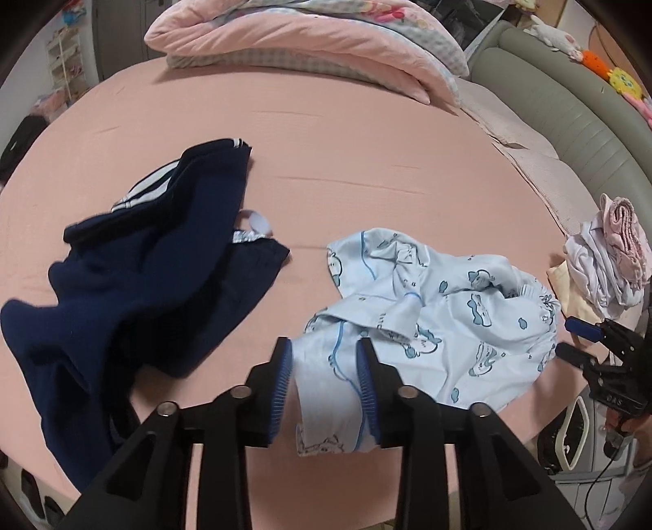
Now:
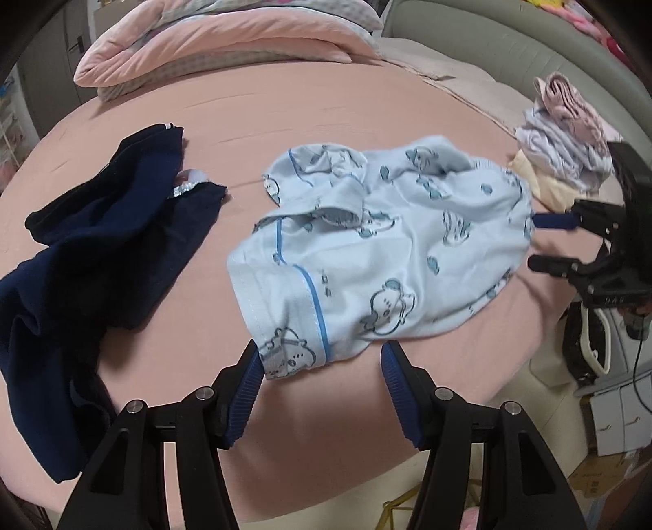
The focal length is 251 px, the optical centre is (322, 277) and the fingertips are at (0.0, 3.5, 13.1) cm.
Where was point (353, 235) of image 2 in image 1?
[400, 351]
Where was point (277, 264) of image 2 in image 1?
[333, 372]
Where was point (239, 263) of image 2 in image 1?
[300, 362]
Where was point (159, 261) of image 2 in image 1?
[210, 316]
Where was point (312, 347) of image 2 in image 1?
[344, 448]
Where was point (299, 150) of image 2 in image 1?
[371, 234]
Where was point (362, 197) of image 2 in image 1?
[418, 314]
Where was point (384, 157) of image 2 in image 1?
[447, 267]
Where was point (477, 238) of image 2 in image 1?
[498, 371]
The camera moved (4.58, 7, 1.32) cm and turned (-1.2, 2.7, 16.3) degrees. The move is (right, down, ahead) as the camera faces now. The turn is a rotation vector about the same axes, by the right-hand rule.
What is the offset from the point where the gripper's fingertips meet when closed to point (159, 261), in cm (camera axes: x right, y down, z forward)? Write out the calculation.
Match in image 1: (210, 316)
Lens distortion: too large to triangulate
Estimated depth ≈ 18.1 cm
Right of the camera ≈ -13.9 cm
Down from the camera ≈ -1.4 cm
From the fingertips = (right, down, depth) − fingertips = (-13.9, -1.4, 18.1) − (0.0, 3.5, 13.1) = (-13.9, -4.9, 5.0) cm
If I closed now, would that point be between the fingertips? no
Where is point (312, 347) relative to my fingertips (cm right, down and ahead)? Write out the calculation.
Match in image 1: (344, 448)
Lens distortion: too large to triangulate
Estimated depth ≈ 13.9 cm
Right of the camera = (x − centre x) × depth / focal length = (312 − 322) × 13.9 / 251 = -0.6 cm
Down from the camera = (y − centre y) × depth / focal length = (347 − 277) × 13.9 / 251 = 3.9 cm
From the fingertips = (right, down, depth) − fingertips = (-0.6, 3.9, 13.9) − (0.0, 3.5, 13.1) = (-0.6, 0.4, 0.8) cm
If I closed now, would that point be between the fingertips? maybe
